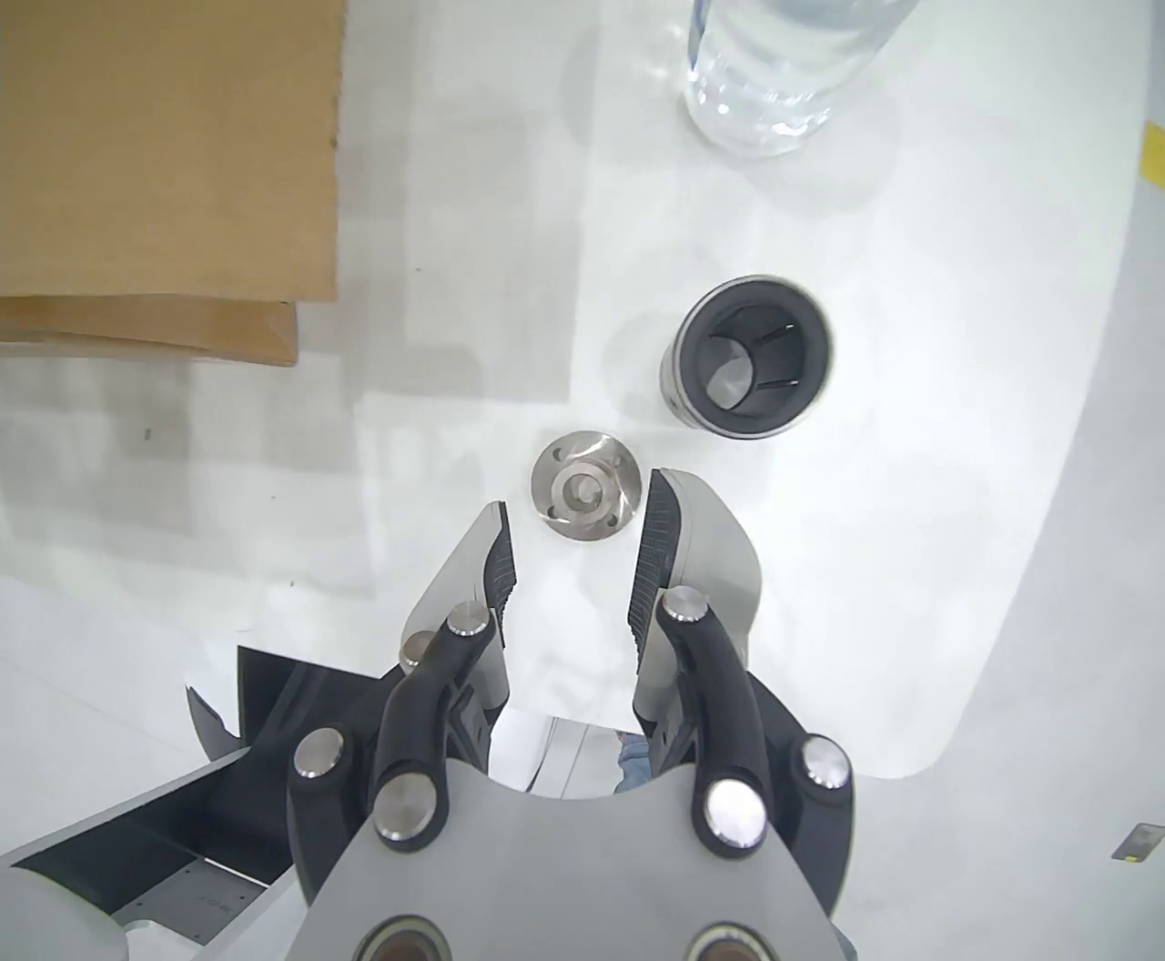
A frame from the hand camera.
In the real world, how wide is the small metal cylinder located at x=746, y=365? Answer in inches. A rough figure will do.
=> 2
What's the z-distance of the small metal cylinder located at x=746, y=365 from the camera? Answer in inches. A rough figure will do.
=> 8
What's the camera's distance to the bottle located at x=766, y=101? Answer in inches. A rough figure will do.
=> 6
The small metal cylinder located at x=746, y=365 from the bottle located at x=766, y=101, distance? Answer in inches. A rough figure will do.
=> 4
